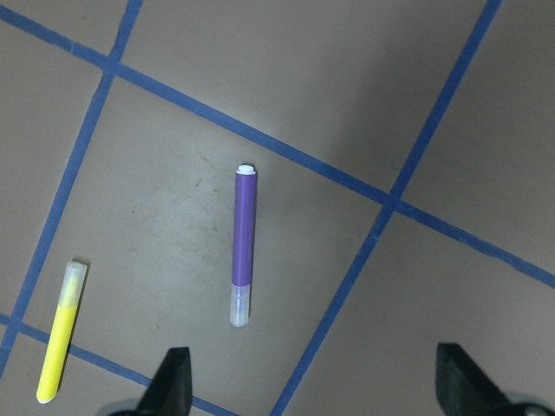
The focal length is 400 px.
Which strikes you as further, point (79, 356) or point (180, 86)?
point (79, 356)

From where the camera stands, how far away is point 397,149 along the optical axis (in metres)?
0.317

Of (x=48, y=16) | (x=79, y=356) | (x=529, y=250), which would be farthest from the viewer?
(x=79, y=356)

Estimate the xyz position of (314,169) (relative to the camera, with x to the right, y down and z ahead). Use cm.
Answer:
(2.8, -3.2, 32.1)

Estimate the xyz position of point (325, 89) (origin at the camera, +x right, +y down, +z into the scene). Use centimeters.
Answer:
(3.5, -9.2, 30.9)

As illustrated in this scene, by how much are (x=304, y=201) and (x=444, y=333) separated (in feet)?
0.555

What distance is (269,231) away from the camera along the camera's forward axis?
0.332 metres

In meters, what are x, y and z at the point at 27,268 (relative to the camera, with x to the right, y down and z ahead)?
(-0.213, 0.050, 0.339)

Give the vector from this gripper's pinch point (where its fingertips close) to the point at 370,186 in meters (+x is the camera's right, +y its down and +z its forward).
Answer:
(0.061, -0.076, 0.163)

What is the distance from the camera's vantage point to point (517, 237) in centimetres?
33.2

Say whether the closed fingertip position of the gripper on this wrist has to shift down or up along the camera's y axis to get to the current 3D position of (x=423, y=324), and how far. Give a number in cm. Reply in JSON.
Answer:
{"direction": "down", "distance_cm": 4.2}

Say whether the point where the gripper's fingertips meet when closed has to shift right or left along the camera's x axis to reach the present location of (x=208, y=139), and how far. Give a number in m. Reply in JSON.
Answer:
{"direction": "left", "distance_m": 0.069}

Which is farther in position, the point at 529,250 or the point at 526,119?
the point at 529,250

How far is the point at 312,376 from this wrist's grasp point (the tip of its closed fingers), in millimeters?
219

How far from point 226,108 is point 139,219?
0.116 metres

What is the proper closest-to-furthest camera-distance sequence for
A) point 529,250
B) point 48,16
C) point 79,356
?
1. point 48,16
2. point 529,250
3. point 79,356

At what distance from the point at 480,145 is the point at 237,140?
19.2 centimetres

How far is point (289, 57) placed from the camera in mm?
304

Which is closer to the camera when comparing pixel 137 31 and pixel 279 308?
pixel 137 31

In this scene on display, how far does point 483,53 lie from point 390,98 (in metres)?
0.076

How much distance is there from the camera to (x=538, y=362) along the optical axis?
1.164 ft

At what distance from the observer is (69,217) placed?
33.0 centimetres

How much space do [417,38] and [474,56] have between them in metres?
0.046

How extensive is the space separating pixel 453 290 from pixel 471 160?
11.0cm

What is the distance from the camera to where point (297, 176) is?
322mm

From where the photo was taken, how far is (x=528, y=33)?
11.78 inches

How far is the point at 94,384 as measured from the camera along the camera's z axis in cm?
36.1
